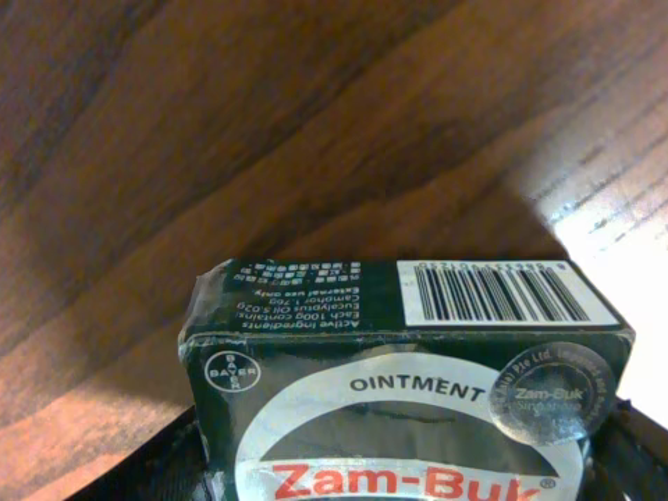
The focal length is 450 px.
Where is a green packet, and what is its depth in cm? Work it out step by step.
Pixel: (405, 380)
Opposite edges: (189, 379), (617, 381)
Size in the image = √((617 − 189)² + (381 − 379)²) = 428 px
True size ≈ 6.2 cm
Distance = focal length × true size / size in the image = 450 × 6.2 / 428 = 6.5 cm
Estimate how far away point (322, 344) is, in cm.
6.2
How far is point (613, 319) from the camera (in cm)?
6.5
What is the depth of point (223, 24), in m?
0.07
